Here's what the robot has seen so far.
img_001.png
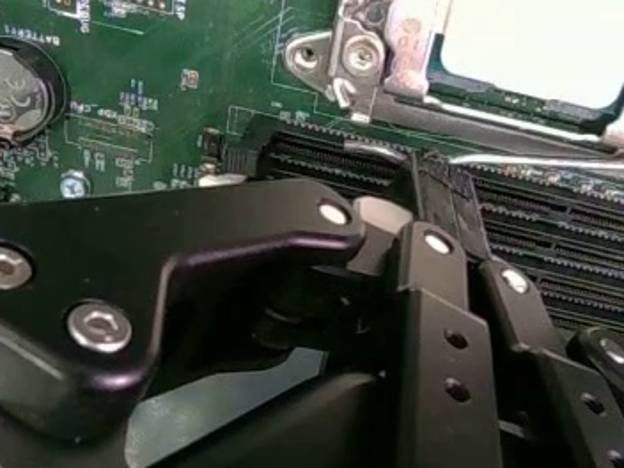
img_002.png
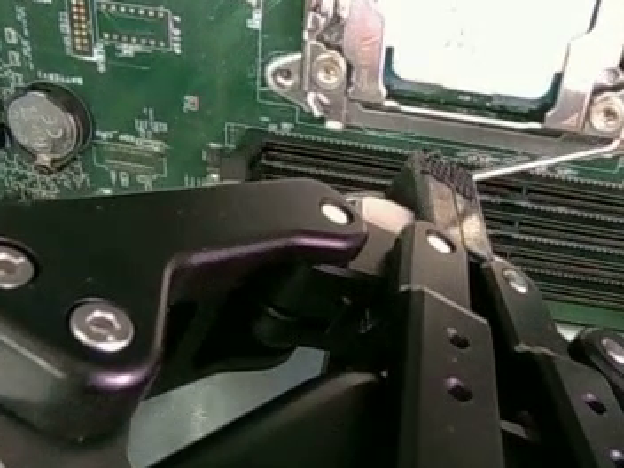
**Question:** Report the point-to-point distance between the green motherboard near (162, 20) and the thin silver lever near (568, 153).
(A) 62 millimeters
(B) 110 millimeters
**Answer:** (B) 110 millimeters

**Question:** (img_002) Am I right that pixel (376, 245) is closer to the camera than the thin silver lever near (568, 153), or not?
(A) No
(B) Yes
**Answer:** (B) Yes

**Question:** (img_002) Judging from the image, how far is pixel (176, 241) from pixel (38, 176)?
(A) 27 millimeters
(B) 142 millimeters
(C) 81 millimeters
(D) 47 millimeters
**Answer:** (B) 142 millimeters

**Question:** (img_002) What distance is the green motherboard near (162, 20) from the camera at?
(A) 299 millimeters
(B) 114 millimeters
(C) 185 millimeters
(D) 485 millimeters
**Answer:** (C) 185 millimeters

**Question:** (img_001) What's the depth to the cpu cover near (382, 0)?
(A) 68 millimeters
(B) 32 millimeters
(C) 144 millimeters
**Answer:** (C) 144 millimeters

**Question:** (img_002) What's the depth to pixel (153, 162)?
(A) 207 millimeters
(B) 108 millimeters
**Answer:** (A) 207 millimeters

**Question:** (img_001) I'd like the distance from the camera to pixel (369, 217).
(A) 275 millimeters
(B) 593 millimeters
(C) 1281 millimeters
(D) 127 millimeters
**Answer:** (D) 127 millimeters

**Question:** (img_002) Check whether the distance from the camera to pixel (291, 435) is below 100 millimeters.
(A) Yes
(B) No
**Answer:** (A) Yes

